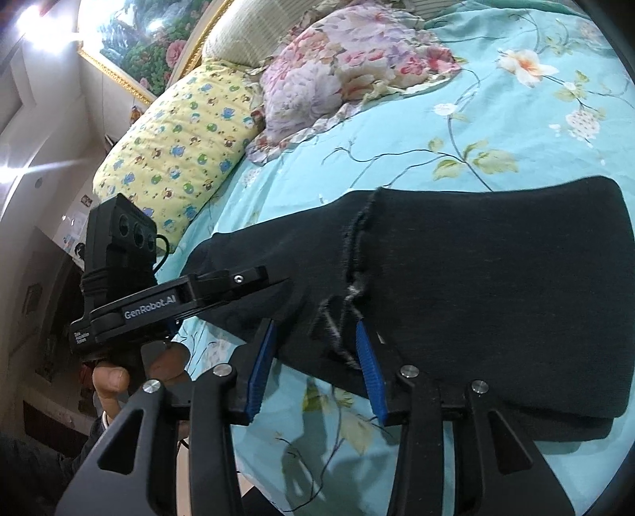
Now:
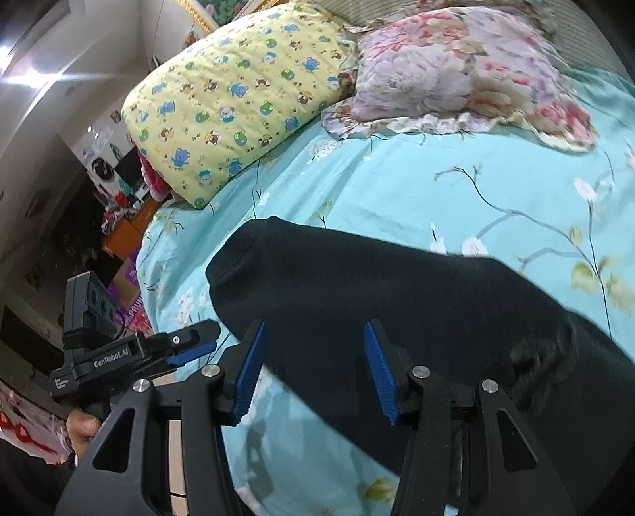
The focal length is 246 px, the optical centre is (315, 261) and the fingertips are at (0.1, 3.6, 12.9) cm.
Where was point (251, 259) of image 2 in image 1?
[206, 265]
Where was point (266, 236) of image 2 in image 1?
[212, 246]
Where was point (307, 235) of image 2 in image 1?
[238, 235]
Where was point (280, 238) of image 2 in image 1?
[220, 244]
